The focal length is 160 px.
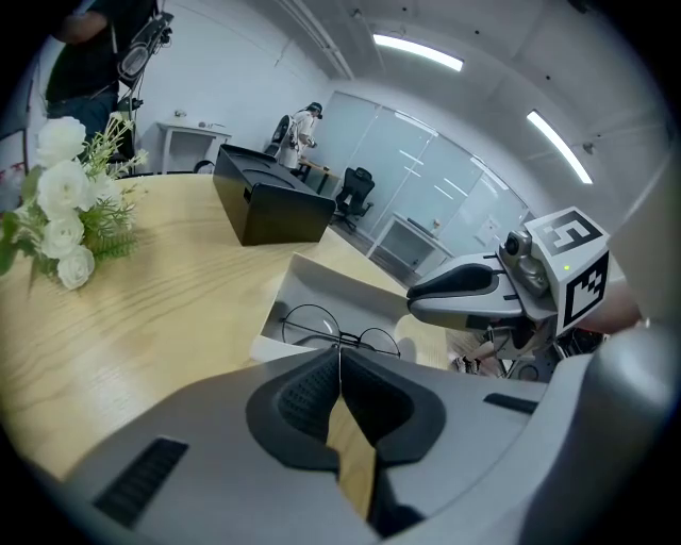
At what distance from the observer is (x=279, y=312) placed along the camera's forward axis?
0.152 meters

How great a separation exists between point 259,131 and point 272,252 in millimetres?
3443

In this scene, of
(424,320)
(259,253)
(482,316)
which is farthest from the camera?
(259,253)

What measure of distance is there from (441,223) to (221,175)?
3352 mm

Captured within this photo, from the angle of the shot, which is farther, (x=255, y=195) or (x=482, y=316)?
(x=255, y=195)

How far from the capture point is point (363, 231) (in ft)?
10.869

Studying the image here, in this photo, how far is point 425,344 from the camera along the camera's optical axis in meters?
0.227

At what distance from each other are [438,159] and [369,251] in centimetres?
223.0

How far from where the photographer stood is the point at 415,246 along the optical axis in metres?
2.968

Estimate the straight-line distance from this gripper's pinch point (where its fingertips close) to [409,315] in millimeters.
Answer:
191

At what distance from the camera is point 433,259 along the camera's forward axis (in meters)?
2.872

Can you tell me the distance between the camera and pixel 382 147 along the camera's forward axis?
2.624 meters

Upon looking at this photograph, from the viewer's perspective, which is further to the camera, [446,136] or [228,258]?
[446,136]

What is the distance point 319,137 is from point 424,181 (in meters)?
2.395

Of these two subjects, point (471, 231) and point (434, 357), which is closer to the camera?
point (434, 357)

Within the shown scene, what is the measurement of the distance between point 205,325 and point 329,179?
346.1cm

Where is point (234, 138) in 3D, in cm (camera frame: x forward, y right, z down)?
(193.8, -174.9, -218.5)

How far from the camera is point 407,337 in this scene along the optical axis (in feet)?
0.716

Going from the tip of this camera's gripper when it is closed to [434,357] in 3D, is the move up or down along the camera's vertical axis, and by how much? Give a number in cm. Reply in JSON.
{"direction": "down", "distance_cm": 8.3}

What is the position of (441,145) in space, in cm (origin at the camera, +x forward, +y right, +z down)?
(224.4, 185.8, -231.8)

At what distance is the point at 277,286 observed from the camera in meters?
0.176

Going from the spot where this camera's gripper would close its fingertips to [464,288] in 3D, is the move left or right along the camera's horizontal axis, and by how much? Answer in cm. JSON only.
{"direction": "right", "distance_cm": 13.6}

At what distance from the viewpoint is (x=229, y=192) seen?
0.203 metres

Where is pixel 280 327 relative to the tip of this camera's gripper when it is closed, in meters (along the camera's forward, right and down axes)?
(0.031, -0.064, 0.000)

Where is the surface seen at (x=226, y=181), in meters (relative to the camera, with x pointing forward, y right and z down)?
(0.213, -0.188, -0.147)

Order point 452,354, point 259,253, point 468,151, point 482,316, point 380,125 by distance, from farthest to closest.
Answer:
point 380,125 → point 468,151 → point 452,354 → point 259,253 → point 482,316

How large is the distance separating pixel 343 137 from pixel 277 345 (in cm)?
388.1
